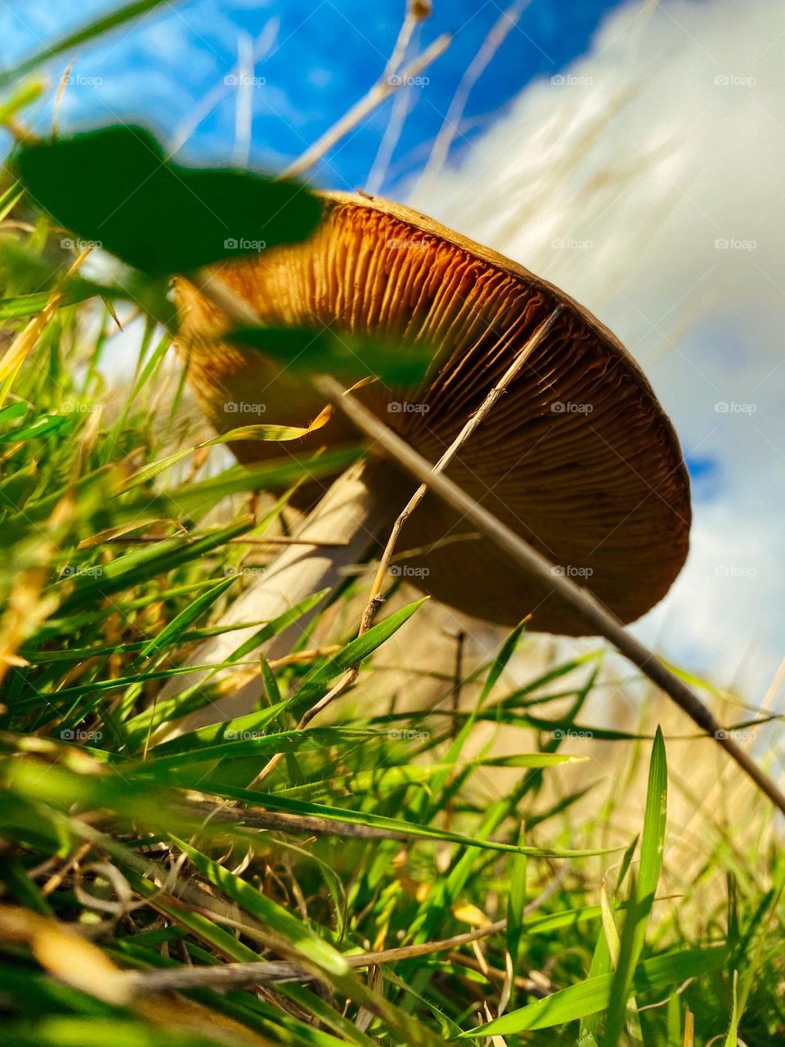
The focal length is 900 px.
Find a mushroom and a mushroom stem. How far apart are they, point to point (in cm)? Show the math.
Mushroom: at (516, 456), depth ≈ 16.8 cm
Mushroom stem: at (286, 590), depth ≈ 16.3 cm
Offset in the image plane ≈ 4.9 cm
Depth offset = 16.8 − 16.3 = 0.5 cm
Total distance = √(offset in the image plane² + depth offset²) = √(4.9² + 0.5²) = 4.9 cm
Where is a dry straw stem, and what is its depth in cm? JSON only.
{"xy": [408, 511], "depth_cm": 10.8}
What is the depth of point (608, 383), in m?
0.139
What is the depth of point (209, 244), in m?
0.057
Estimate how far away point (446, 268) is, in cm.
13.6
